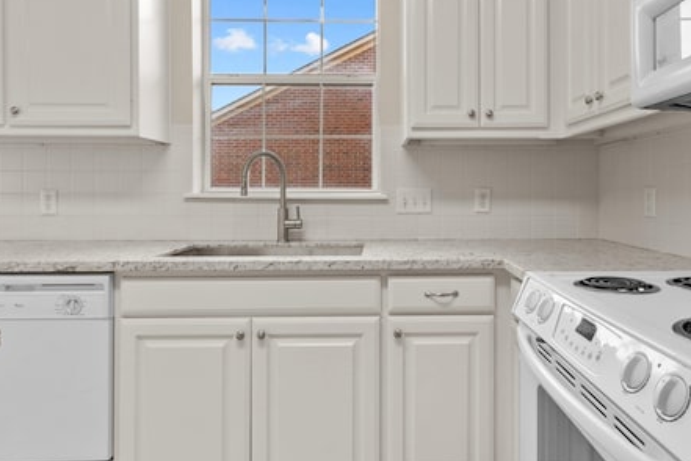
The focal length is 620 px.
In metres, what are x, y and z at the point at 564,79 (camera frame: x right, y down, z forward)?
(0.84, -0.58, 2.36)

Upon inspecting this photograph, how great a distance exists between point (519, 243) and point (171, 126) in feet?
5.24

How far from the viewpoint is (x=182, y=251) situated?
103 inches

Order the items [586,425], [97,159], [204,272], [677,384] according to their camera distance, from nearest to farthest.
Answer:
[677,384], [586,425], [204,272], [97,159]

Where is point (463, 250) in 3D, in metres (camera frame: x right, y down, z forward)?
(0.44, 0.07, 2.29)

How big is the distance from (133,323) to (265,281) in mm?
446

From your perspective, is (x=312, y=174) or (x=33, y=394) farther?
(x=312, y=174)

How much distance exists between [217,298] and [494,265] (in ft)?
3.00

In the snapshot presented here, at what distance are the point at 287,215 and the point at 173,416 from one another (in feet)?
3.22

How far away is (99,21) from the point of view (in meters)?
2.45

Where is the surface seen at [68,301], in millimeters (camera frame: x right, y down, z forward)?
(-884, 230, 2071)

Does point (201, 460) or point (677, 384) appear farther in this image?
point (201, 460)

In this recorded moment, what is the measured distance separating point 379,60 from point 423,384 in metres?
1.49

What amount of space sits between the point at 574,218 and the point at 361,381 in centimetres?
132

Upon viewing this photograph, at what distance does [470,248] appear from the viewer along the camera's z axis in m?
2.36

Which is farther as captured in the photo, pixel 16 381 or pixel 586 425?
pixel 16 381

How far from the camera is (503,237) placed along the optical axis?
9.04ft

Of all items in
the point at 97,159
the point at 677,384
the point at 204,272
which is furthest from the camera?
the point at 97,159

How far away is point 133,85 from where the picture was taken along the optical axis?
2475 millimetres

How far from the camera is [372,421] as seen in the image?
6.78ft

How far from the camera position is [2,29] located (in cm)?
246

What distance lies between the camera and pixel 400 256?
2.11 metres

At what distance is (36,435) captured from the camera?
2.08m
